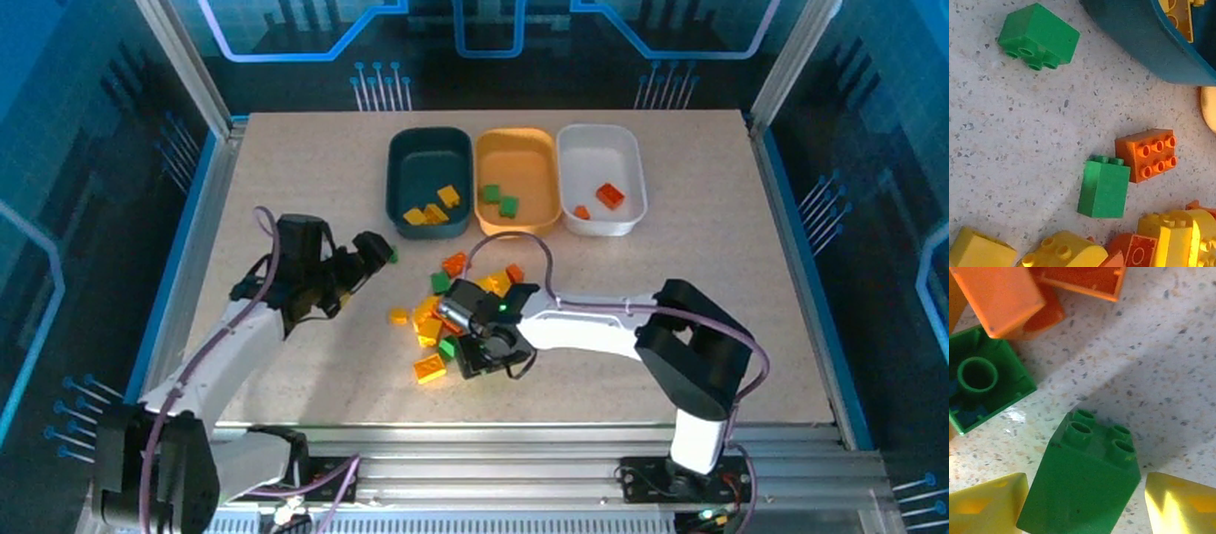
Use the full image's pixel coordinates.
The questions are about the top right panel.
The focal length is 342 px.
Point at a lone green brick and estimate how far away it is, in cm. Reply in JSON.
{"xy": [1037, 36], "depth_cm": 17.5}
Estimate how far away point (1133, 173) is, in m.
0.25
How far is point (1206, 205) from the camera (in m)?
0.35
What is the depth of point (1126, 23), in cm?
20.7
